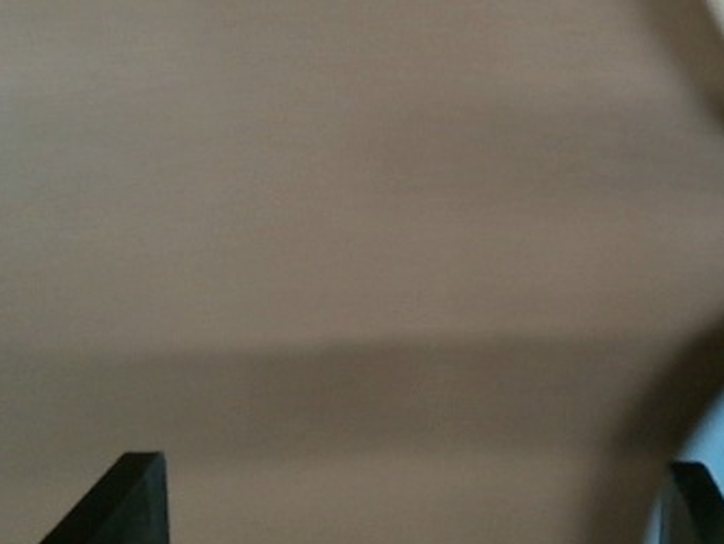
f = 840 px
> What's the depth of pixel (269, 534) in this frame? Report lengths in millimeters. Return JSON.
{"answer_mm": 267}
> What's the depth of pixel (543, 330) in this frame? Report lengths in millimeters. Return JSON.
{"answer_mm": 254}
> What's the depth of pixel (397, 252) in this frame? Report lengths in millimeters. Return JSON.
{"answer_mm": 251}
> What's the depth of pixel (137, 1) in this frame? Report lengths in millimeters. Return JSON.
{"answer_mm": 240}
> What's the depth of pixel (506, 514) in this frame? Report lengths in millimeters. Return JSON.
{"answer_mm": 264}
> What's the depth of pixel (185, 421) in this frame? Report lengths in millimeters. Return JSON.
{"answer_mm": 261}
